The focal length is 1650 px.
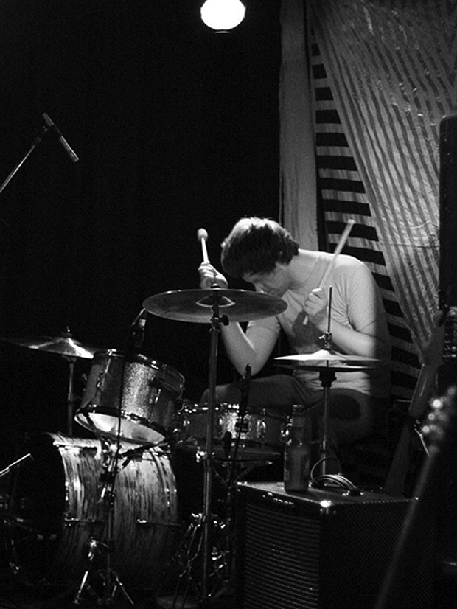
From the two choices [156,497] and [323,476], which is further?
[156,497]

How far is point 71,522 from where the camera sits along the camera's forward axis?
693cm

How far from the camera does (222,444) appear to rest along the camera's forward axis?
22.5 ft

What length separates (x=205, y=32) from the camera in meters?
9.33

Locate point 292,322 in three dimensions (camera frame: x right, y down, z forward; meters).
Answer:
(0.32, 0.09, 8.18)

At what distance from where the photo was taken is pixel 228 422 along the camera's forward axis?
6841 millimetres

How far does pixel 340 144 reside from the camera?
8845mm

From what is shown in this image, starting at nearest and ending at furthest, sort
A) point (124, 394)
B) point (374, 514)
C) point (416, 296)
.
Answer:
point (374, 514)
point (124, 394)
point (416, 296)

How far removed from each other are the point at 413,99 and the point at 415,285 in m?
0.92

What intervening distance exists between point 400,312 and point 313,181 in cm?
126

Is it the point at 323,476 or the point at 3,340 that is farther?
the point at 3,340

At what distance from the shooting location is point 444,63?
7.85 meters

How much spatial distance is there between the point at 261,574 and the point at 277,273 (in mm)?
2803

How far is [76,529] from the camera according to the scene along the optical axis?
22.8 ft

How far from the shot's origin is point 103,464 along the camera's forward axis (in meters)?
7.13

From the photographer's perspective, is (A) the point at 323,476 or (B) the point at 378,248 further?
(B) the point at 378,248

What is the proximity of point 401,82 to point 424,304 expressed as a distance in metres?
1.14

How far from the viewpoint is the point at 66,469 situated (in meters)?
7.05

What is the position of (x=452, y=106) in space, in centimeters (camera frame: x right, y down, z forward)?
(105, -93, 773)

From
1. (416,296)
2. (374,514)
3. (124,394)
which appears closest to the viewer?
(374,514)

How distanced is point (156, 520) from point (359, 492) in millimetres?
2377

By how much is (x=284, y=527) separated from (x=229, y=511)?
2010 mm

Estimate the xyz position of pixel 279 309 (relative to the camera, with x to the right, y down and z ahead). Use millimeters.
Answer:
(210, 20, 6755)
